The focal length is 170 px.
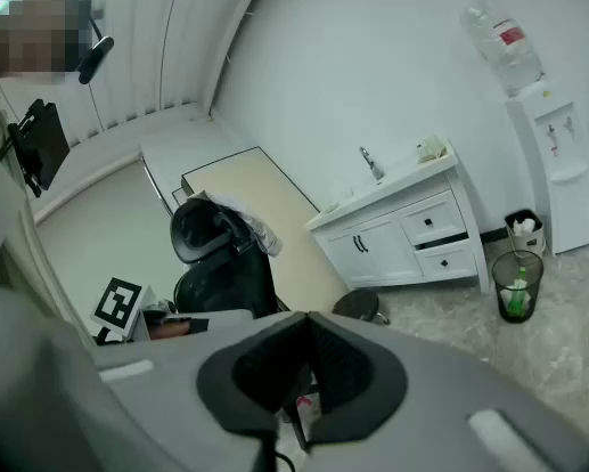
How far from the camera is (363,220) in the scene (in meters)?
0.922

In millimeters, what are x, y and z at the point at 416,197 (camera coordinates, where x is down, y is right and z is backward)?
(-169, 552, -658)

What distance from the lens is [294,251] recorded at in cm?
147.5

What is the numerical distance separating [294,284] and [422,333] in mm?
947

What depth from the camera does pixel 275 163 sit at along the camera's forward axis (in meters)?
1.782

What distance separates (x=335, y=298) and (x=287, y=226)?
76.8 centimetres

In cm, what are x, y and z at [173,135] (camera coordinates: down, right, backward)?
(-125.5, -157.1, -175.7)

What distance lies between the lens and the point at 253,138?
5.881 ft

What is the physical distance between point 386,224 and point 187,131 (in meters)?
2.522

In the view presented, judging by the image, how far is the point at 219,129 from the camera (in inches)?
80.18

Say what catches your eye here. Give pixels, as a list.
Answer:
- bin [516,285]

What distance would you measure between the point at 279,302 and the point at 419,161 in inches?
52.60

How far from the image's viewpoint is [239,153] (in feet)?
5.477

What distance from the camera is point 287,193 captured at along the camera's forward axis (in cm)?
169.7

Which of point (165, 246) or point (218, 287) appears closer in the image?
point (218, 287)

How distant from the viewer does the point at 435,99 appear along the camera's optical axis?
61.9 centimetres

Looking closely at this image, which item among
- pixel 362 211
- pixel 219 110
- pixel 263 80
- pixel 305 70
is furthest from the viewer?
pixel 219 110

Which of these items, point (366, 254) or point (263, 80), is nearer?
point (366, 254)
